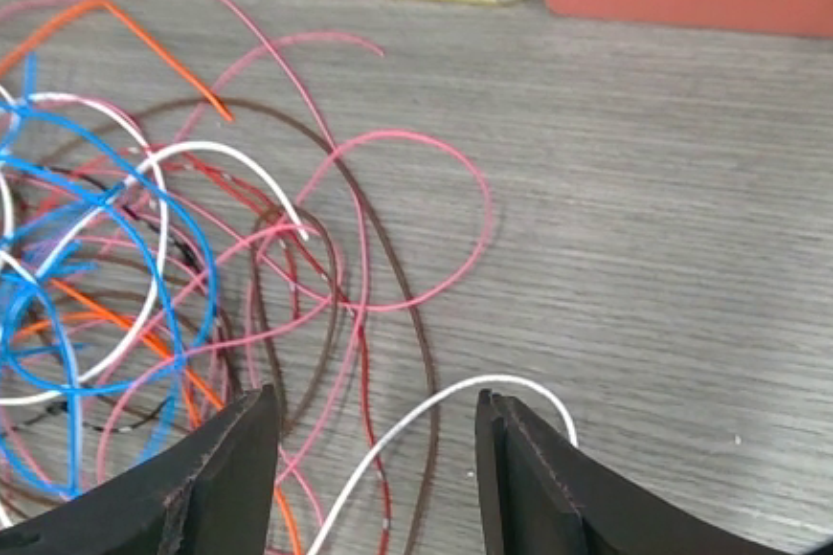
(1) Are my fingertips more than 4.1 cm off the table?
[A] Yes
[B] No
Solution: A
